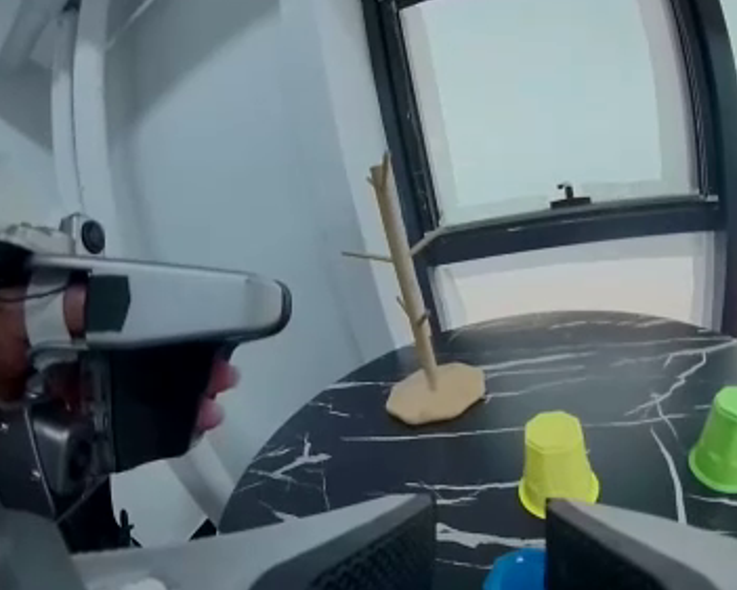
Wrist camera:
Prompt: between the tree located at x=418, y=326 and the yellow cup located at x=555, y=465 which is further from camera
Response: the tree

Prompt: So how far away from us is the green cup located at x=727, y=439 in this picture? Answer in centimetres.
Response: approx. 12.2 cm

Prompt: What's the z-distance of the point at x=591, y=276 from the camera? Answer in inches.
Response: approx. 30.6 in

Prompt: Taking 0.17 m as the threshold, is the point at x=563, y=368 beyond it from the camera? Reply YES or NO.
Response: YES

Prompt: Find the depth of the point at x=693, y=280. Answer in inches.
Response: approx. 24.4 in

